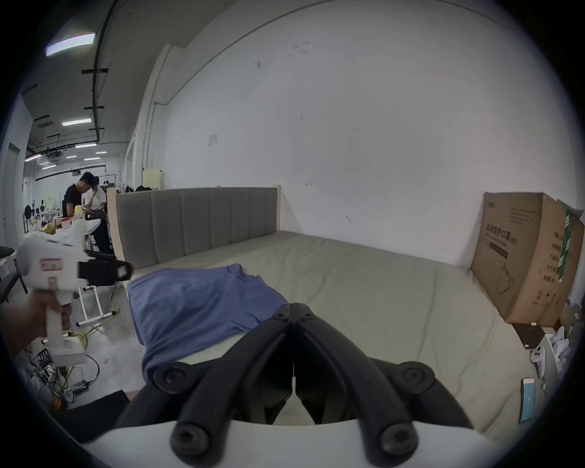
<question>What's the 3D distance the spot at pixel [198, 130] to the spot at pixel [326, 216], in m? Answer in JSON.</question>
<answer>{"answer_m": 2.272}</answer>
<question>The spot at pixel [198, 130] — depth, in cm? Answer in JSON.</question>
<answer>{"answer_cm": 199.9}</answer>
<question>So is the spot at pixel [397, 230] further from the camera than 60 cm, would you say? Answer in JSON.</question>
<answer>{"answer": true}</answer>
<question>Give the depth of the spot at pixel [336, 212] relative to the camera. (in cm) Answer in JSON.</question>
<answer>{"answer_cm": 119.8}</answer>
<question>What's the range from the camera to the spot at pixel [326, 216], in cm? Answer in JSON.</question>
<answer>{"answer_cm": 125.0}</answer>
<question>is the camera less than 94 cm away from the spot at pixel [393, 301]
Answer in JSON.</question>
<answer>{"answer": true}</answer>
